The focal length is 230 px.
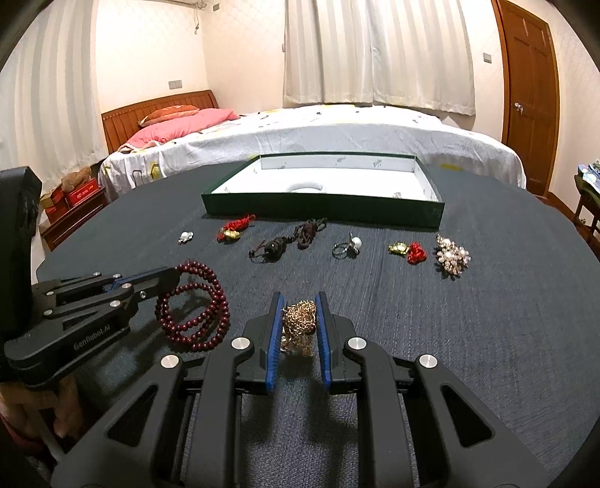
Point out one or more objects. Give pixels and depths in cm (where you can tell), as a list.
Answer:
- bed (300, 131): 62.8 cm
- bunched gold chain (298, 327)
- pearl brooch (185, 237): 28.2 cm
- round table (488, 319): 13.4 cm

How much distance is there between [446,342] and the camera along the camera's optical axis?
0.427 feet

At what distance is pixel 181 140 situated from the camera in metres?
0.984

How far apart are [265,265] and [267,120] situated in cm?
106.2

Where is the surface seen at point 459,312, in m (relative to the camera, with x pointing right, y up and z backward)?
(0.129, -0.057, -0.148)

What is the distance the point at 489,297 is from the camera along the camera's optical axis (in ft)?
0.493

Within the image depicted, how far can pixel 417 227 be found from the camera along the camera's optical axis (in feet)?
0.822

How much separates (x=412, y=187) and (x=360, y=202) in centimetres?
15.3

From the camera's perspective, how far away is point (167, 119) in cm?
121.0

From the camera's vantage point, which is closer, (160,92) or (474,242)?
(474,242)

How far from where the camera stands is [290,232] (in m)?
0.272

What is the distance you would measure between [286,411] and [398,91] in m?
2.042

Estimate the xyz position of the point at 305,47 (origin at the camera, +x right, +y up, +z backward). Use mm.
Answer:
(46, 1667, -1453)

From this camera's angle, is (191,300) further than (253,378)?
Yes

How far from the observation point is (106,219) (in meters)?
0.417

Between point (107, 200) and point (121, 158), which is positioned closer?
point (121, 158)

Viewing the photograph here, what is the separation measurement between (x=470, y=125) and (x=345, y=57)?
47.90 inches

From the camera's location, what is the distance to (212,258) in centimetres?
24.5
